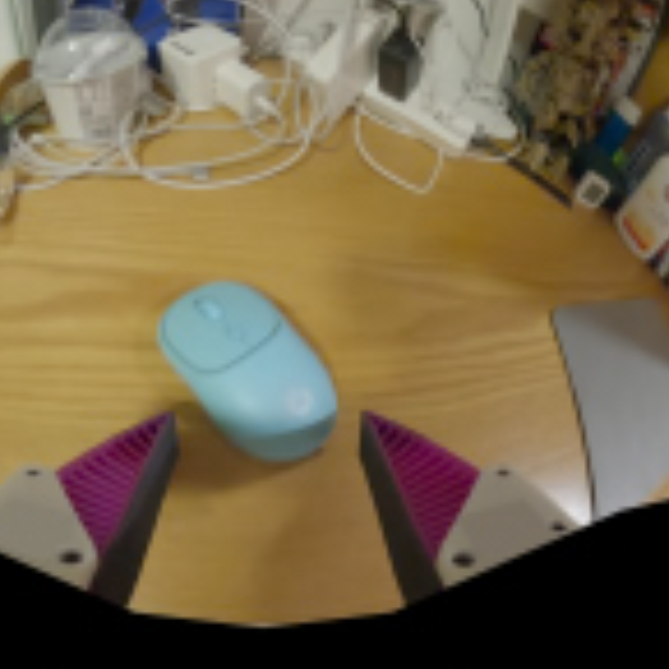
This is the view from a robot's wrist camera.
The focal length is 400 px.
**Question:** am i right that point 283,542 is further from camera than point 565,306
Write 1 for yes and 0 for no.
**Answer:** 0

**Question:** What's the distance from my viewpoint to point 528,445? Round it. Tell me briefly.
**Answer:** Point 528,445 sits about 26 cm away.

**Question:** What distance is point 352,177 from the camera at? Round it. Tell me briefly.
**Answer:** The camera is 32 cm from point 352,177.

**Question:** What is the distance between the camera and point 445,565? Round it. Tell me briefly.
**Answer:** It's roughly 8 cm from the lens.

